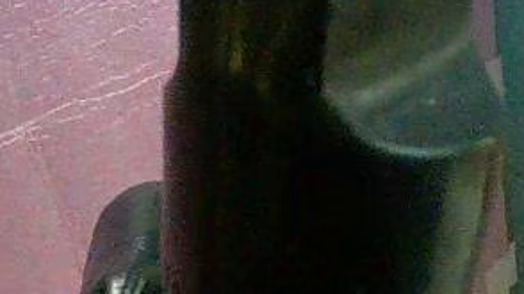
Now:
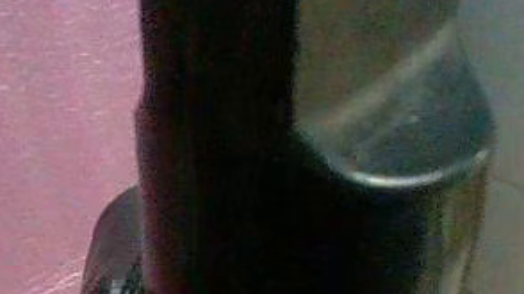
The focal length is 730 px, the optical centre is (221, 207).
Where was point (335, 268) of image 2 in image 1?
on the gripper
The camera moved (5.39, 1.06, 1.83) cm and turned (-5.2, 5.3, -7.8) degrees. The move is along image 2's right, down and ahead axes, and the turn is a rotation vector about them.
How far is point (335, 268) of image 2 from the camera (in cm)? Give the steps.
Same point in image 1: it moves with the camera, so can't triangulate
Depth by eye ≈ 5.1 cm
